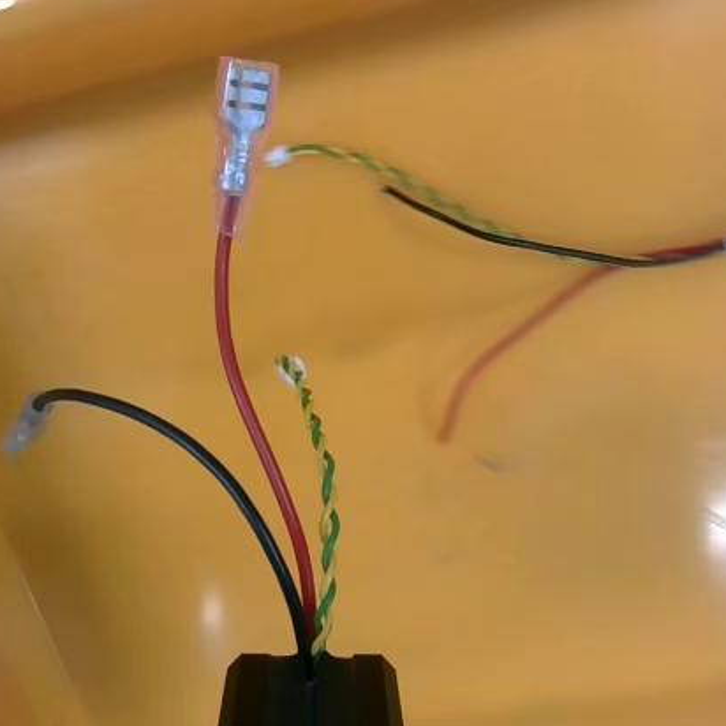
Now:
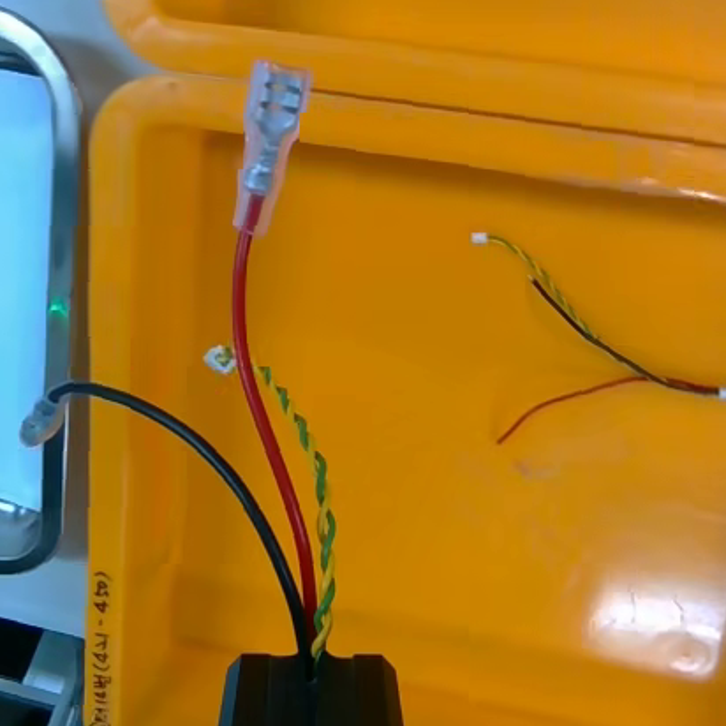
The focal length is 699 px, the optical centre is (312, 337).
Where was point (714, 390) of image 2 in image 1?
[718, 244]
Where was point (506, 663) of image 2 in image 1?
[590, 725]
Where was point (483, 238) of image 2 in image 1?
[284, 155]
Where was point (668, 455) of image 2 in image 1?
[693, 364]
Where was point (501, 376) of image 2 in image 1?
[404, 345]
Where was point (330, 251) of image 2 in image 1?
[85, 264]
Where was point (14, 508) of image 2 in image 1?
out of view
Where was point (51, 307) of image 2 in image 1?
out of view
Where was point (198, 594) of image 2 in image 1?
out of view
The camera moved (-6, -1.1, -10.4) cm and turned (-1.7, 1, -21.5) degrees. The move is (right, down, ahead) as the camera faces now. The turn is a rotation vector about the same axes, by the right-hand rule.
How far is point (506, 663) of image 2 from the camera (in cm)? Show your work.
Same point in image 1: (590, 725)
Lens distortion: small
Corrected for the turn = (590, 725) rotated by (1.7, -1, 21.5) degrees = (418, 767)
Shift in y = 767 - 663 = 104 px
Pixels from centre = 767 - 337 = 430 px
Depth = (focal length · move down - pixels from centre · move ahead) / shift = (699 · (-1.1) - 430 · (-10.4)) / 104 = (-768.9 - (-4472)) / 104 = 3703.1 / 104 = 35.6 cm
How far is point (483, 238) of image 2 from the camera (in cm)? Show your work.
Same point in image 1: (284, 155)
Lens distortion: small
Corrected for the turn = (284, 155) rotated by (1.7, -1, 21.5) degrees = (345, 133)
Shift in x = 345 - 483 = -138 px
Pixels from centre = 345 - 312 = 33 px
Depth = (focal length · move right - pixels from centre · move ahead) / shift = (699 · (-6) - 33 · (-10.4)) / (-138) = (-4194 - (-343.2)) / (-138) = -3850.8 / (-138) = 27.9 cm
